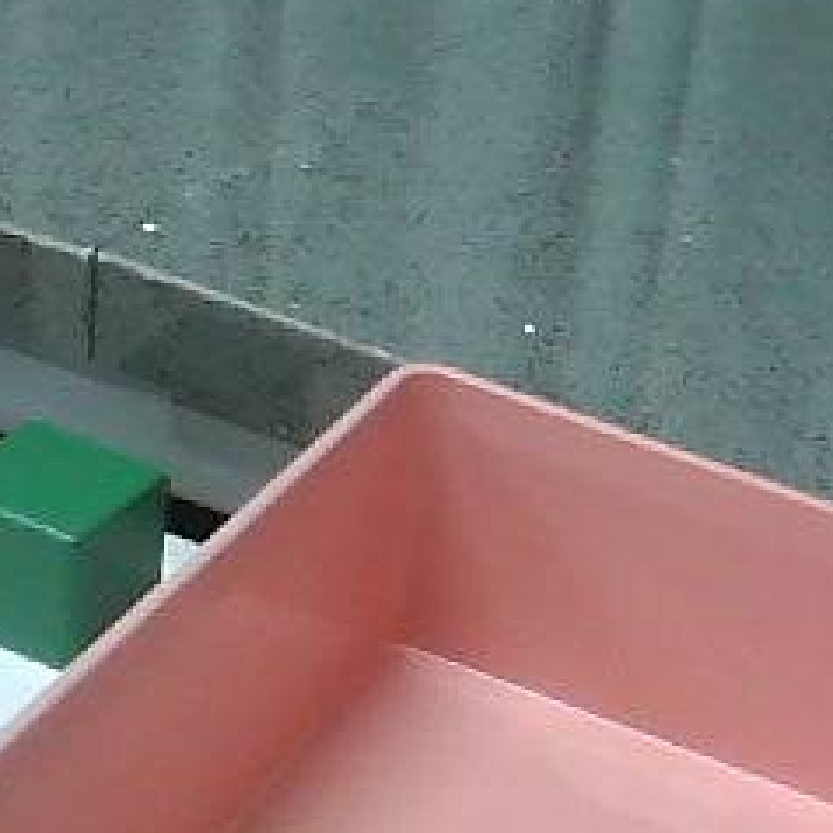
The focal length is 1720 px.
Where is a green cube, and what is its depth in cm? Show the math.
Location: (43, 523)
Endpoints: (0, 641), (81, 440)
Size in pixels = √((81 − 0)² + (641 − 440)²) = 217 px
True size ≈ 6.6 cm
Distance = focal length × true size ÷ size in pixels = 1720 × 6.6 ÷ 217 = 52.3 cm
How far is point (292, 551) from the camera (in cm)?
46.4
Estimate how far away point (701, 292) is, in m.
0.629
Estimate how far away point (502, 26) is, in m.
0.825
